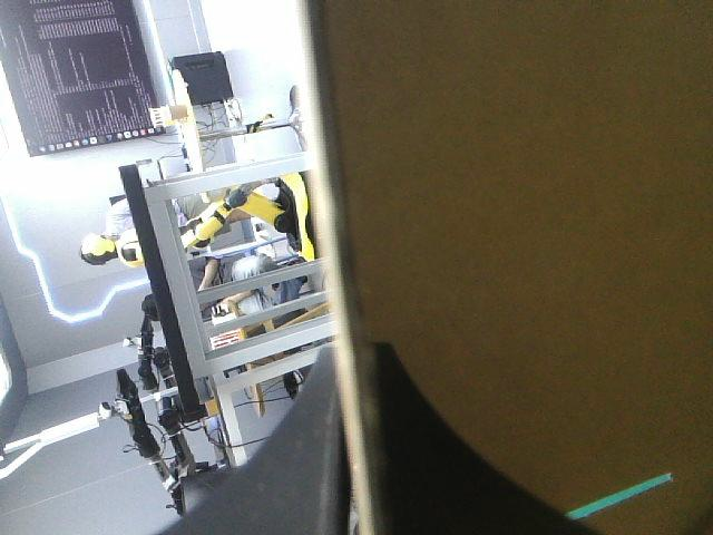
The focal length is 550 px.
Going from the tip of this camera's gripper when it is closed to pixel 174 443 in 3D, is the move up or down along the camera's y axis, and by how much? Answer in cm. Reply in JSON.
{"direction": "down", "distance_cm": 80.2}

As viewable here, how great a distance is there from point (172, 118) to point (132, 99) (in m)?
1.42

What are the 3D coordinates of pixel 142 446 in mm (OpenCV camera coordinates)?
(-820, 804, 2164)

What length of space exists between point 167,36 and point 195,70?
482 mm

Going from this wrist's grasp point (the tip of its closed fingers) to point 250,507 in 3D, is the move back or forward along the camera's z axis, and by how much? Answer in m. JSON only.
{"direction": "back", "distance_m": 0.056}

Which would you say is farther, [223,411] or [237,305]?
[237,305]

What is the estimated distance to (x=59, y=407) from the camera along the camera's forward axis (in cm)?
521.8

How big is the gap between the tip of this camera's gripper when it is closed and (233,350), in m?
2.07

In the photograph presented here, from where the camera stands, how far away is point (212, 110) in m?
5.59

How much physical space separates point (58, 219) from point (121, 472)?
2530 millimetres

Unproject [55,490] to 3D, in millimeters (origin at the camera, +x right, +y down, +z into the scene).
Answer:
(-2438, 2060, 4562)

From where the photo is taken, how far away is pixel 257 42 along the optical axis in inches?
212.52

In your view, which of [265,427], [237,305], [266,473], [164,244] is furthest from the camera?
[237,305]

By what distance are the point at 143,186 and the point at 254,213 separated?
3.10m

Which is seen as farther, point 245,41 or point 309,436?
point 245,41

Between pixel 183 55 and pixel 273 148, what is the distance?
1.41 meters

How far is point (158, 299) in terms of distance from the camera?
6.412ft

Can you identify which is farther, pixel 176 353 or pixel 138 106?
pixel 138 106

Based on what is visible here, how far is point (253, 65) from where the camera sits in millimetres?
5493

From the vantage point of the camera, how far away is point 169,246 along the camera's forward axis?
1.97 meters

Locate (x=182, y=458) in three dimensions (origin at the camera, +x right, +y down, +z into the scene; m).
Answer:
(-0.712, 0.915, 2.322)

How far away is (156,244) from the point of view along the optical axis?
6.362 feet

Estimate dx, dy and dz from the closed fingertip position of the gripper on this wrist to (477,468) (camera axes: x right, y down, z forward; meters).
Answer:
(0.015, -0.002, -0.048)

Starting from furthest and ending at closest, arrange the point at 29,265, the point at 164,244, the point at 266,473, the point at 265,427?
the point at 29,265, the point at 265,427, the point at 164,244, the point at 266,473

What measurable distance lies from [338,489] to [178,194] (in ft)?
6.73

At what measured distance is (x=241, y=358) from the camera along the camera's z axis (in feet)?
6.89

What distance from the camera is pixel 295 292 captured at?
12.298ft
